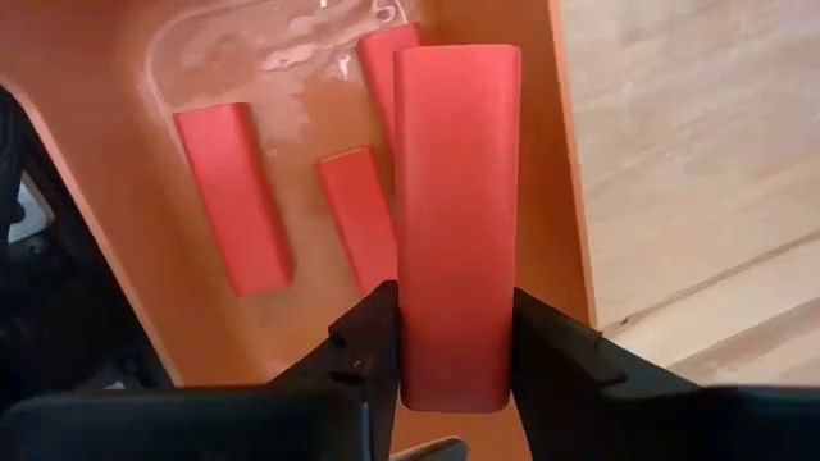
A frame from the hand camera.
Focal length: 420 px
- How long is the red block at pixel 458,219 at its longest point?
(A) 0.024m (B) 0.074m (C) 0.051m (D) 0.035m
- B
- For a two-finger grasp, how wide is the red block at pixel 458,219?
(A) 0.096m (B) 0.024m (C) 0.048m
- B
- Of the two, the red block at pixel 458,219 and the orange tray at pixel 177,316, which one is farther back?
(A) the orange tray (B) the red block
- A
